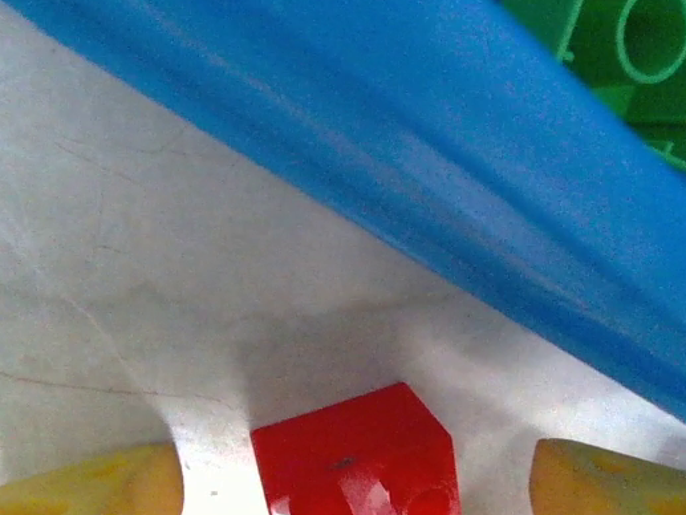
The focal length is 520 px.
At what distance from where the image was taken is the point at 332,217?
0.290 feet

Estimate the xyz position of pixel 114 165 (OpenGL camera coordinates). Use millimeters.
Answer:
(-33, 13, -77)

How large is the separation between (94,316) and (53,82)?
0.034 m

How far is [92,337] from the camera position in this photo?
82 millimetres

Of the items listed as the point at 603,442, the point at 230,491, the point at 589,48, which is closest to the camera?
the point at 589,48

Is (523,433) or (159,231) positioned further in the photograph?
(523,433)

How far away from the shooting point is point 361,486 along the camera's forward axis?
81 millimetres

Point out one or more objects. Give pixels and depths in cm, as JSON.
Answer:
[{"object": "red lego", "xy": [349, 461], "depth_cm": 8.3}, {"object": "green lego", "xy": [641, 44], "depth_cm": 7.7}]

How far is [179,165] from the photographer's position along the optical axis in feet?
0.260

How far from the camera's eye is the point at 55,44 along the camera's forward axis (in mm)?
71

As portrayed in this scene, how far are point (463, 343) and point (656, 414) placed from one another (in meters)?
0.061

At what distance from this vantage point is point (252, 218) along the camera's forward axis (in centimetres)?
8.5

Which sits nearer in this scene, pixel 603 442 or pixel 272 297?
pixel 272 297

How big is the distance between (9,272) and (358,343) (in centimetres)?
5.7

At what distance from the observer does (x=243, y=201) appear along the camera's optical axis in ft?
0.274

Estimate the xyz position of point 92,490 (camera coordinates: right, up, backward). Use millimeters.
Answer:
(-35, -32, -71)

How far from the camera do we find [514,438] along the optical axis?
0.371ft

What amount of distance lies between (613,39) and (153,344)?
0.082 m
